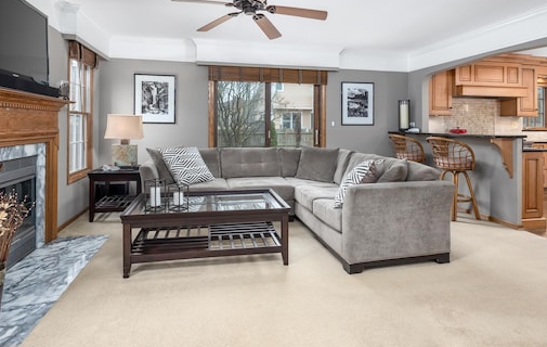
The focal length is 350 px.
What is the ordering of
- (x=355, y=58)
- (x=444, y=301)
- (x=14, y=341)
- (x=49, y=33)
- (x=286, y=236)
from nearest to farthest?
1. (x=14, y=341)
2. (x=444, y=301)
3. (x=286, y=236)
4. (x=49, y=33)
5. (x=355, y=58)

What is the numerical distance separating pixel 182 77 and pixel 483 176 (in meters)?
4.36

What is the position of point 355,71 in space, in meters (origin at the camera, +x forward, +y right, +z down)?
(5.92, 1.39, -1.74)

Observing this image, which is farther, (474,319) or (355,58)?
(355,58)

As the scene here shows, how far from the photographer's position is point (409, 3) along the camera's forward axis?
144 inches

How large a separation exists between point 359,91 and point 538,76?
353cm

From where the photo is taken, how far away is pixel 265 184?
13.7ft

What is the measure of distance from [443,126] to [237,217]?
4900 millimetres

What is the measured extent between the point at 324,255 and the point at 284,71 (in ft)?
11.1

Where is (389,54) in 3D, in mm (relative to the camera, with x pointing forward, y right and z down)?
(5950, 1974, -2027)

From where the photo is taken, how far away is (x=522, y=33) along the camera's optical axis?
406 centimetres

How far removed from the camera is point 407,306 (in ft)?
7.35

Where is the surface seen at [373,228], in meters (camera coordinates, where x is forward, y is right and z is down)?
(2.75, 0.77, 0.42)

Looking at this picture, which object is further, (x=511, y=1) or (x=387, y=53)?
(x=387, y=53)

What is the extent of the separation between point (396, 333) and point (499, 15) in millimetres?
3890

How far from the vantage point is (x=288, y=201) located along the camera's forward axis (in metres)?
4.19

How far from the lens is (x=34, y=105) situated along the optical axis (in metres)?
2.94

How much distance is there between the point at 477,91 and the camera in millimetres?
5786

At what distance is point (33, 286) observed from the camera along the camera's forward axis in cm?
244

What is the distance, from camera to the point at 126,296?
233 cm

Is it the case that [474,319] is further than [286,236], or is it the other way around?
[286,236]

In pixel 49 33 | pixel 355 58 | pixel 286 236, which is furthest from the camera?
pixel 355 58

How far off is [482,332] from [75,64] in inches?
189
